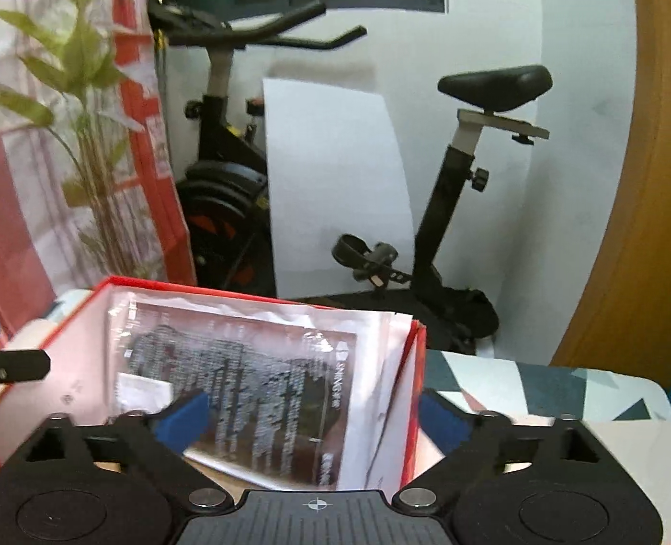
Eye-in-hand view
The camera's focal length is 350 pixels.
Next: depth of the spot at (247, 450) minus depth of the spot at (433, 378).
-13.9 cm.
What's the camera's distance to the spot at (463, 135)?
The depth is 68.1 cm.
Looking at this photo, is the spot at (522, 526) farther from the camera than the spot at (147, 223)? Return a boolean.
False
